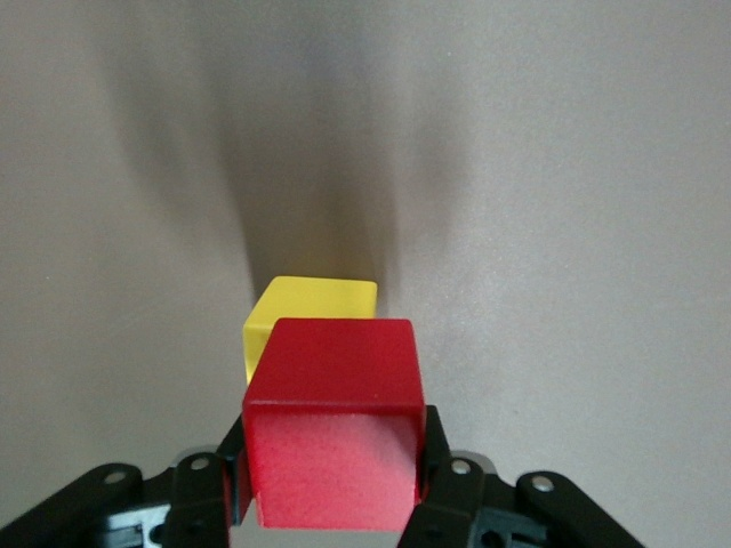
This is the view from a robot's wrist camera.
<question>I need to know: is the small matte bright-yellow cube @ <310, 307> over 90 mm from the camera? True or false?</question>
<answer>true</answer>
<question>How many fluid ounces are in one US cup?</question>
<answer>One US cup is 8 US fluid ounces.</answer>
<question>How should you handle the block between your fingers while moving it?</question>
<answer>Keep a firm, even grip on its opposite sides so it doesn't slip or twist.</answer>
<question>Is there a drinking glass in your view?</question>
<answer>No, there isn't one.</answer>
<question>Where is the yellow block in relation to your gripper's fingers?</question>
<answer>It is just beyond your fingers, partly hidden behind the red block they are holding.</answer>
<question>So which is further, pixel <54, 38> or the small matte pure-red cube @ <332, 425>?</question>
<answer>pixel <54, 38></answer>
